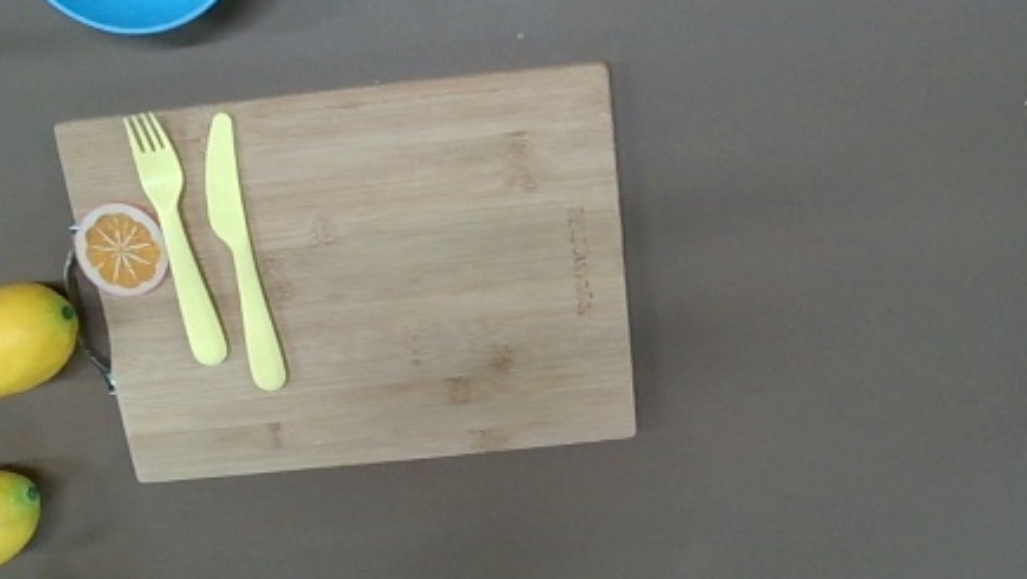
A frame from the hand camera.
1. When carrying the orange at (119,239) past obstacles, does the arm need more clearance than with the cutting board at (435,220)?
no
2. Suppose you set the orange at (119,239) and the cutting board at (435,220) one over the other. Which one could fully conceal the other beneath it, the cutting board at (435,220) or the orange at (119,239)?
the cutting board
